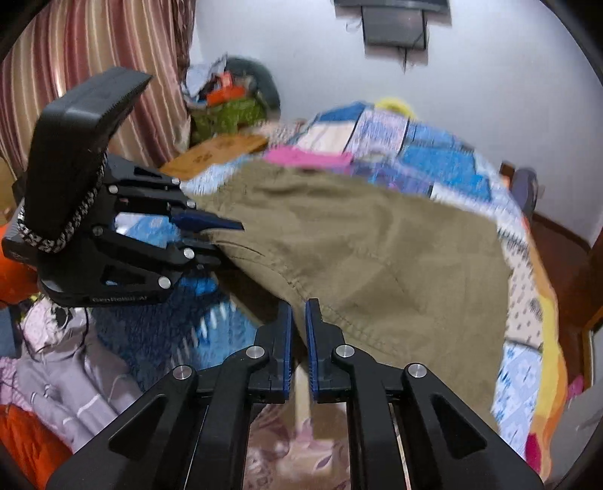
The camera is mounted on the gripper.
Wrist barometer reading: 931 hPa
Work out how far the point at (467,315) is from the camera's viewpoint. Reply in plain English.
About 6 inches.

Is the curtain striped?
Yes, it is.

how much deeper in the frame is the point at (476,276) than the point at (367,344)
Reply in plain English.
2 inches.

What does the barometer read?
931 hPa

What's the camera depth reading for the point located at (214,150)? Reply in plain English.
Estimated at 33 inches.

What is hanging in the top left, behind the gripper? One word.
Curtain

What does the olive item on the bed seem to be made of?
Fabric

